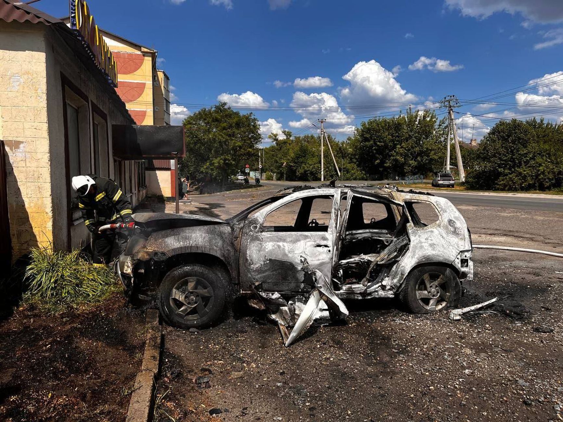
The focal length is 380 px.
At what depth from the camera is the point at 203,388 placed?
3.23 metres

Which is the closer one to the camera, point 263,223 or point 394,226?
point 263,223

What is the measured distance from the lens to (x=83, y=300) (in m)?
4.85

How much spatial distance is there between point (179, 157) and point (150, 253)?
814 centimetres

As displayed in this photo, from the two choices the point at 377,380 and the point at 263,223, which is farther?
the point at 263,223

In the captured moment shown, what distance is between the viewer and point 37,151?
5434mm

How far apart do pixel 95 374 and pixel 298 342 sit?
76.2 inches

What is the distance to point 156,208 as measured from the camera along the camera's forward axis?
1961 centimetres

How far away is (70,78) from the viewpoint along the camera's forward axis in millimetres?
6844

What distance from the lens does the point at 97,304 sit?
4.87m

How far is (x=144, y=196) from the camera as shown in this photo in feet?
76.5

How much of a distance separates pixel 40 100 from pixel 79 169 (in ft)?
8.66

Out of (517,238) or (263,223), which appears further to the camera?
(517,238)

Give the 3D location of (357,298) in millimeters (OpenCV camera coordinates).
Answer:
(911, 1048, 4582)

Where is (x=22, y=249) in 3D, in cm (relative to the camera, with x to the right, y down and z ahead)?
(-369, 54, 546)

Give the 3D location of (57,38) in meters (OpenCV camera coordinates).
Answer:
(-3.44, -2.66, 5.90)

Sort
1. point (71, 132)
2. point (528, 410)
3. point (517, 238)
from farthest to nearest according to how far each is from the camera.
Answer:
point (517, 238) > point (71, 132) > point (528, 410)

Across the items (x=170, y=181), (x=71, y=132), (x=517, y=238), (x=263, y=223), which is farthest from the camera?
(x=170, y=181)

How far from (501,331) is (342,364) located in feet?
6.69

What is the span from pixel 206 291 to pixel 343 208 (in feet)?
6.68

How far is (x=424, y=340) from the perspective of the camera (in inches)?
162

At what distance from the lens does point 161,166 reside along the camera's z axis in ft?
88.5

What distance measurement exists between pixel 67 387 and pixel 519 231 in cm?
1234
